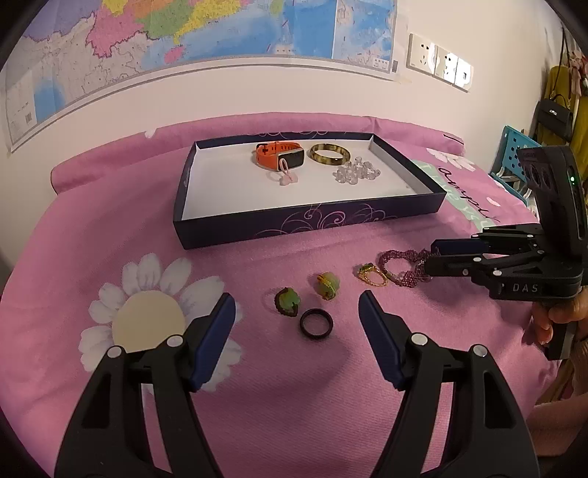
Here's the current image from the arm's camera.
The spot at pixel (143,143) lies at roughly 31 centimetres from the camera.
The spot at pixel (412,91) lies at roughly 39 centimetres from the camera.
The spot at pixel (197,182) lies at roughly 25 centimetres from the camera.
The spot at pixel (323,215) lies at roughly 20 centimetres from the camera.
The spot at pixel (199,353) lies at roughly 7 centimetres from the camera.
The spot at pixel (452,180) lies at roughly 33 centimetres from the camera.
